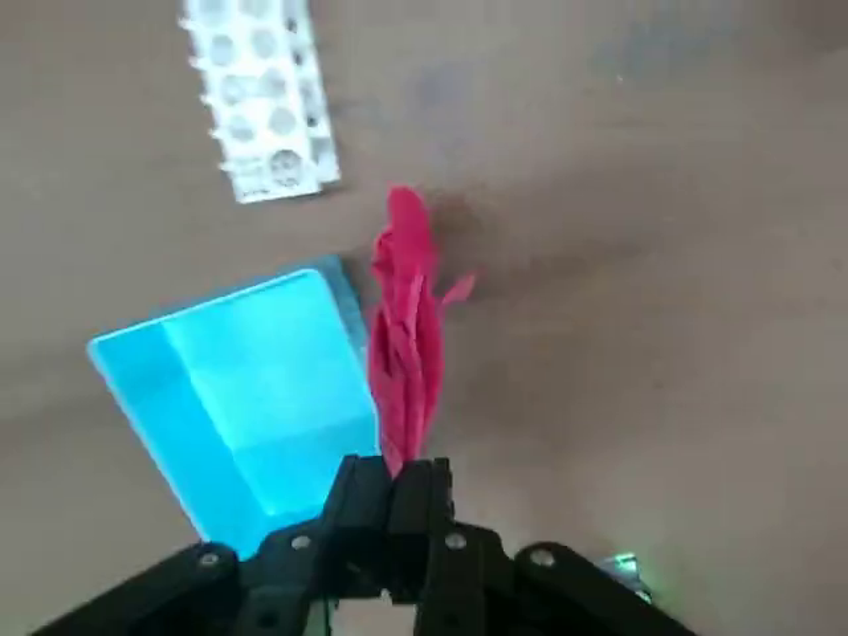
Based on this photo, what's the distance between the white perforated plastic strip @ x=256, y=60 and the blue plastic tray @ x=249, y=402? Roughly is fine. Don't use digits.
Three hundred sixty-five millimetres
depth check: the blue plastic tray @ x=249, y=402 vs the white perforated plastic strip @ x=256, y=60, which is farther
The blue plastic tray
